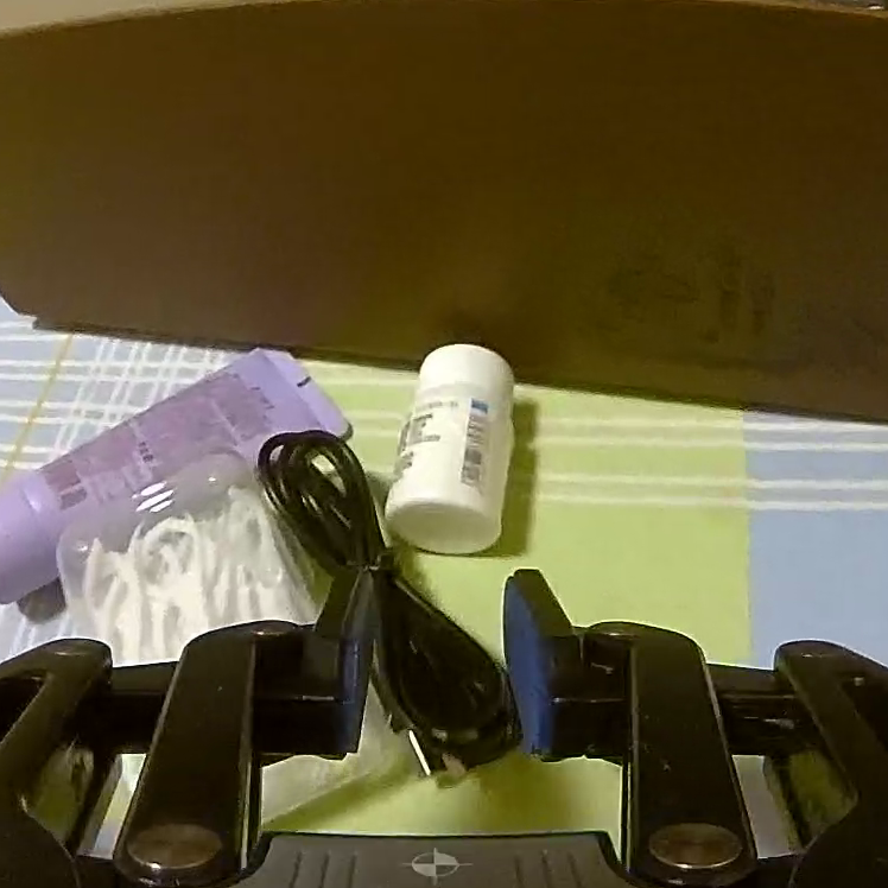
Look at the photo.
Prompt: Against the purple tube, is the brown box at (x=676, y=196) positioned right or left in this shot?
Response: right

Prompt: For reaching the small white bottle, does the brown box at (x=676, y=196) go up or down in the picture?
Response: down

Prompt: Fingers open to 10 mm. Is the small white bottle too wide for them? (Y/N)
Response: Y

Prompt: Would a person carrying the small white bottle over to the brown box at (x=676, y=196) have to move it toward the right or the left side of the photo?
Response: right

Prompt: Ignoring horizontal offset, is the purple tube down or up from the brown box at (x=676, y=196) in the frame?
Response: down

